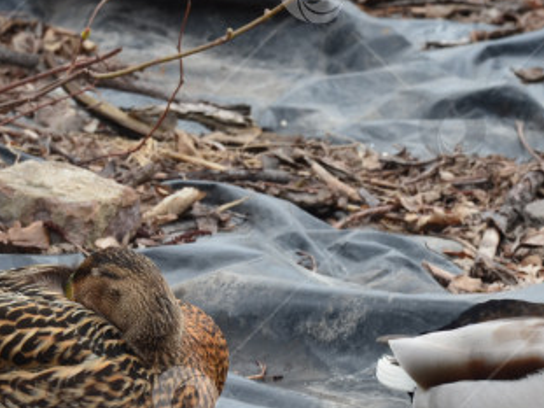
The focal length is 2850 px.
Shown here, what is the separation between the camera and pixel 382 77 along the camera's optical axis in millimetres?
14281

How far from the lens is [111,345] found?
6971 mm

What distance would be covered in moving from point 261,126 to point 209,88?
762 mm

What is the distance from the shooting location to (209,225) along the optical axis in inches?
439

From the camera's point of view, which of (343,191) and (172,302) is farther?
(343,191)

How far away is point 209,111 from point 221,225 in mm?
2582

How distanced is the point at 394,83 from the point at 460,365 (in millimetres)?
5687

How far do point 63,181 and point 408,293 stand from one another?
143 cm

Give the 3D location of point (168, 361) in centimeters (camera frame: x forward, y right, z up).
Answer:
(710, -26, -39)

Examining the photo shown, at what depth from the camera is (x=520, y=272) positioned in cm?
1093

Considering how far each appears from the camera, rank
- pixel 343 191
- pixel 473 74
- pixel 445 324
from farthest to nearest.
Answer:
pixel 473 74
pixel 343 191
pixel 445 324

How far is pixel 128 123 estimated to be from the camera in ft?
43.6

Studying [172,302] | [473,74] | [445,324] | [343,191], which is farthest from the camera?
[473,74]

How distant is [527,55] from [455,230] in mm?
3177

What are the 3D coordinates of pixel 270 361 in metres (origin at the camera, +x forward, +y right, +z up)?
(9.54, -0.01, -0.53)

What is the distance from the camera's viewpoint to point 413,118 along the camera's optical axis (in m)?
13.9

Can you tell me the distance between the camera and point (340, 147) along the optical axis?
13.3 meters

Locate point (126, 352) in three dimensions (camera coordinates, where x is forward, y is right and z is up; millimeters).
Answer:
(7002, -356, -365)

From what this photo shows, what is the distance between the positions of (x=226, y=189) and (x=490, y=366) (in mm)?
3133

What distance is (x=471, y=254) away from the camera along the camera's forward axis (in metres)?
11.2

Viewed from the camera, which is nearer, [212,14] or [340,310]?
[340,310]

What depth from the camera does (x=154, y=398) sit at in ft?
22.9

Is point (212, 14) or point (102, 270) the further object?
point (212, 14)
